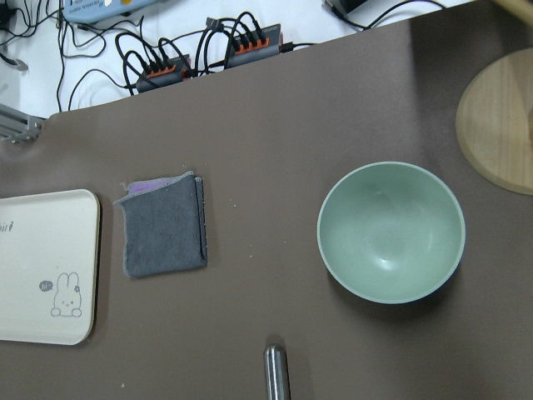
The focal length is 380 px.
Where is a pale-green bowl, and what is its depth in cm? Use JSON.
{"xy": [391, 225], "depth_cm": 40.9}
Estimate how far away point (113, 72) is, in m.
0.75
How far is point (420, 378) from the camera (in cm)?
38.2
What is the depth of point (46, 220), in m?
0.60
